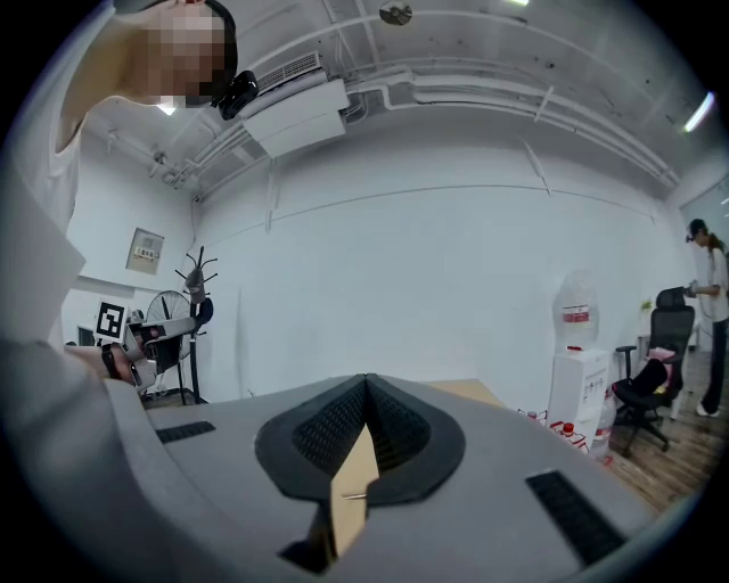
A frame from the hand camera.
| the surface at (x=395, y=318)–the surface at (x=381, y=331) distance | 0.14 m |
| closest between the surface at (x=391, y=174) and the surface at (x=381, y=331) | the surface at (x=381, y=331) |
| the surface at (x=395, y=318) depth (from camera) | 1.12 m |
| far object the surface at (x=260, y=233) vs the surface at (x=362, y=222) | the surface at (x=260, y=233) |
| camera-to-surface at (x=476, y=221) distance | 1.08 m |
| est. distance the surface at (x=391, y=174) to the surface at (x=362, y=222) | 0.52 m |
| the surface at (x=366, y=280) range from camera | 1.22 m |
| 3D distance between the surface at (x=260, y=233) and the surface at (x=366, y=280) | 1.28 m |
